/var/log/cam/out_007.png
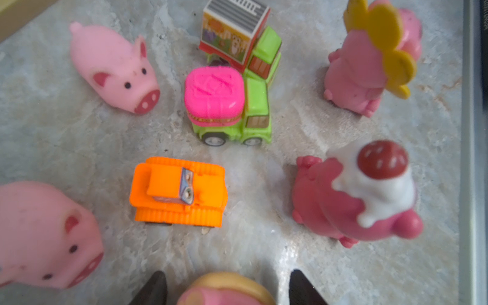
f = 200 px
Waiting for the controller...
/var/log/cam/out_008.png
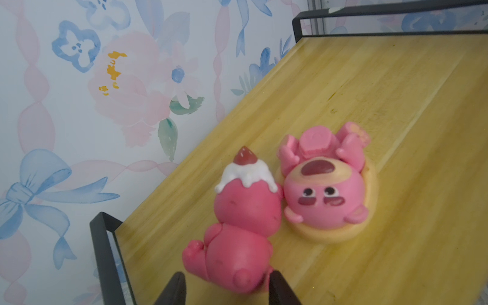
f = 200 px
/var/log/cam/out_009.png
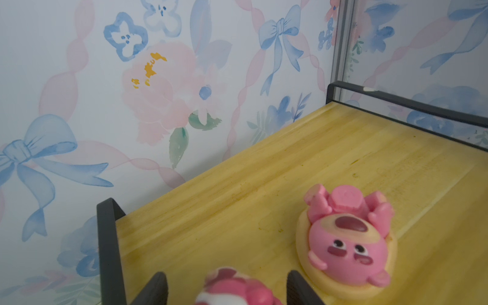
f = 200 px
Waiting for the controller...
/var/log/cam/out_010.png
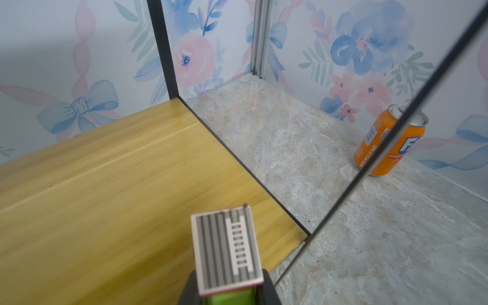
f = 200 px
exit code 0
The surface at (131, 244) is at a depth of 12.8 cm.
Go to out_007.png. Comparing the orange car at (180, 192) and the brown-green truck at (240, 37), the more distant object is the brown-green truck.
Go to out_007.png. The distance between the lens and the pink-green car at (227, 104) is 9.5 cm.
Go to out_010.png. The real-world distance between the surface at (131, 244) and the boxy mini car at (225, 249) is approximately 9.0 cm.
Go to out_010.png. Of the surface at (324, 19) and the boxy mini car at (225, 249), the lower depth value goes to the boxy mini car at (225, 249).
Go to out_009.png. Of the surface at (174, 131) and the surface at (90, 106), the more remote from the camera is the surface at (174, 131).
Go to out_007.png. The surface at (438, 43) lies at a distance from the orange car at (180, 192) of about 26.1 cm.
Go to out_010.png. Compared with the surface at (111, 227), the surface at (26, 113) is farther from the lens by 19.0 cm.
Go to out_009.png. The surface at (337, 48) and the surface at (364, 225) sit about 70.4 cm from each other.
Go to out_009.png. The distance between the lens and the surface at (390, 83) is 64.3 cm.
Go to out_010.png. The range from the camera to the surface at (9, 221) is 13.0 cm.
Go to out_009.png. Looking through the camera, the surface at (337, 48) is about 68.2 cm away.
